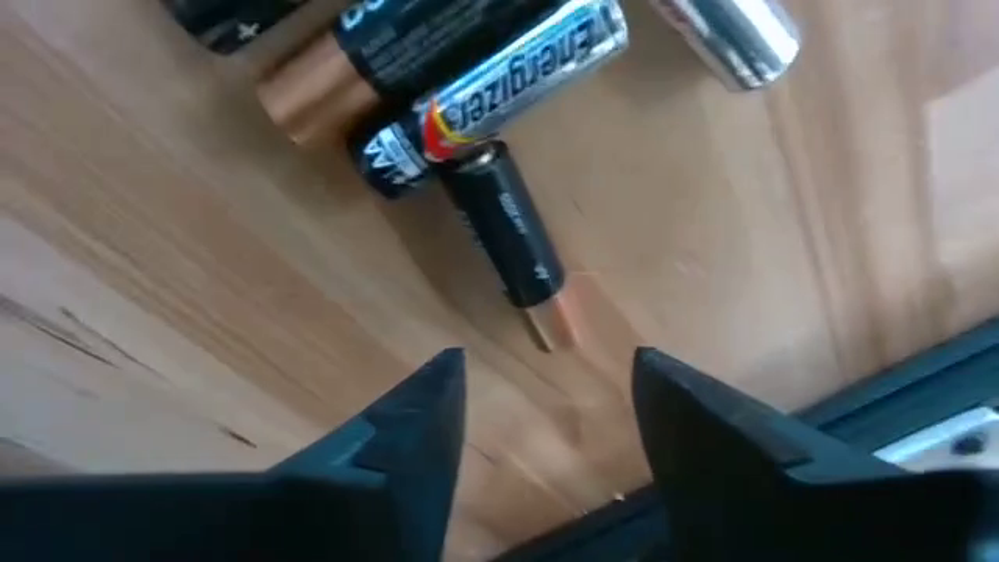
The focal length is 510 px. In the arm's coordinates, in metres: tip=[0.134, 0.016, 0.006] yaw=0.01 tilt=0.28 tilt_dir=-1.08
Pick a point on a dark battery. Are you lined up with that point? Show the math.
Dark battery: at (479, 178)
Going straight down, the gripper lands at: (541, 310)
Offset right in the image ~ -0.014 m
Offset up in the image ~ 0.038 m
Image right, in the arm's axes = (cos(yaw), sin(yaw)) = (cos(0.01), sin(0.01)) = (1.000, 0.010)
Image up, in the arm's axes = (-sin(yaw), cos(yaw)) = (-0.010, 1.000)
Move = offset right * image right + offset up * image up = -0.014 * (1.000, 0.010) + 0.038 * (-0.010, 1.000) = (-0.014, 0.038) m
New position = tip + move = (0.134, 0.016) + (-0.014, 0.038) = (0.120, 0.054) m
Length of the move = sqrt((-0.014)**2 + 0.038**2) = 0.040 m
Lined up (within 0.02 m)? 0.040 >= 0.02, so no
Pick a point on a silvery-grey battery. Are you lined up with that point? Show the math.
Silvery-grey battery: at (740, 32)
Going straight down, the gripper lands at: (541, 310)
Offset right in the image ~ 0.033 m
Offset up in the image ~ 0.064 m
Image right, in the arm's axes = (cos(yaw), sin(yaw)) = (cos(0.01), sin(0.01)) = (1.000, 0.010)
Image up, in the arm's axes = (-sin(yaw), cos(yaw)) = (-0.010, 1.000)
Move = offset right * image right + offset up * image up = 0.033 * (1.000, 0.010) + 0.064 * (-0.010, 1.000) = (0.032, 0.064) m
New position = tip + move = (0.134, 0.016) + (0.032, 0.064) = (0.166, 0.080) m
Length of the move = sqrt(0.032**2 + 0.064**2) = 0.072 m
Lined up (within 0.02 m)? 0.072 >= 0.02, so no
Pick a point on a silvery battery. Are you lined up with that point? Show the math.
Silvery battery: at (578, 38)
Going straight down, the gripper lands at: (541, 310)
Offset right in the image ~ 0.004 m
Offset up in the image ~ 0.063 m
Image right, in the arm's axes = (cos(yaw), sin(yaw)) = (cos(0.01), sin(0.01)) = (1.000, 0.010)
Image up, in the arm's axes = (-sin(yaw), cos(yaw)) = (-0.010, 1.000)
Move = offset right * image right + offset up * image up = 0.004 * (1.000, 0.010) + 0.063 * (-0.010, 1.000) = (0.003, 0.063) m
New position = tip + move = (0.134, 0.016) + (0.003, 0.063) = (0.137, 0.079) m
Length of the move = sqrt(0.003**2 + 0.063**2) = 0.063 m
Lined up (within 0.02 m)? 0.063 >= 0.02, so no
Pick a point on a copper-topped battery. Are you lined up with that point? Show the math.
Copper-topped battery: at (397, 46)
Going straight down, the gripper lands at: (541, 310)
Offset right in the image ~ -0.026 m
Offset up in the image ~ 0.062 m
Image right, in the arm's axes = (cos(yaw), sin(yaw)) = (cos(0.01), sin(0.01)) = (1.000, 0.010)
Image up, in the arm's axes = (-sin(yaw), cos(yaw)) = (-0.010, 1.000)
Move = offset right * image right + offset up * image up = -0.026 * (1.000, 0.010) + 0.062 * (-0.010, 1.000) = (-0.027, 0.062) m
New position = tip + move = (0.134, 0.016) + (-0.027, 0.062) = (0.107, 0.078) m
Length of the move = sqrt((-0.027)**2 + 0.062**2) = 0.068 m
Lined up (within 0.02 m)? 0.068 >= 0.02, so no
